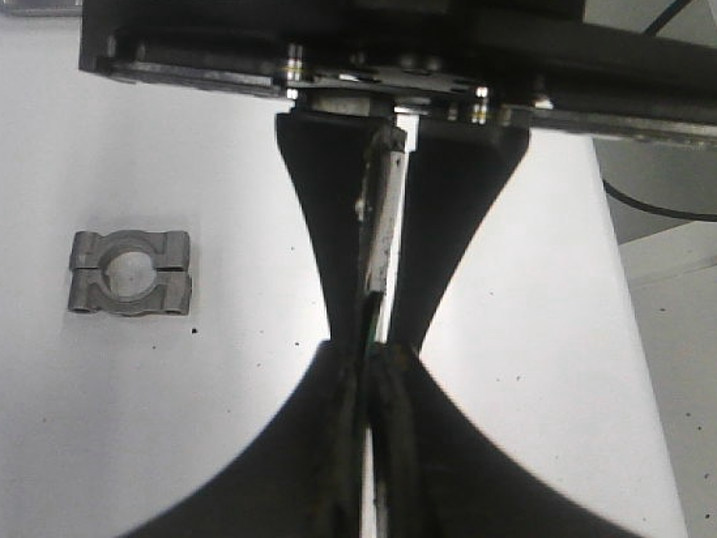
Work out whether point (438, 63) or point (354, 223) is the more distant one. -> point (354, 223)
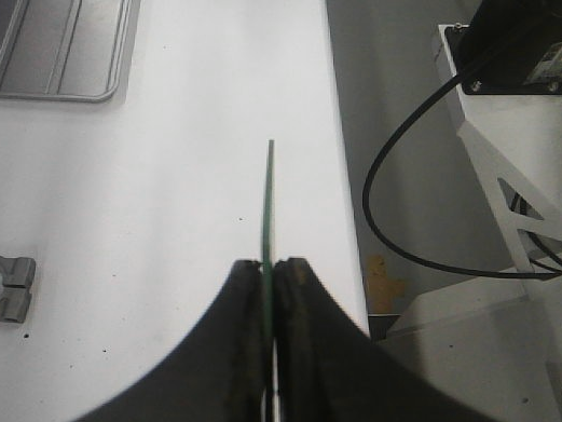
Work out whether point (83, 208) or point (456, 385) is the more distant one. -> point (456, 385)
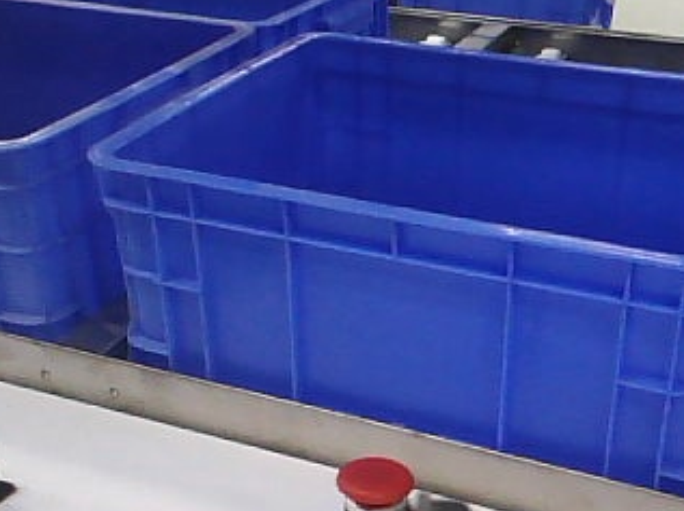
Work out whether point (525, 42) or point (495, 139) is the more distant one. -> point (525, 42)
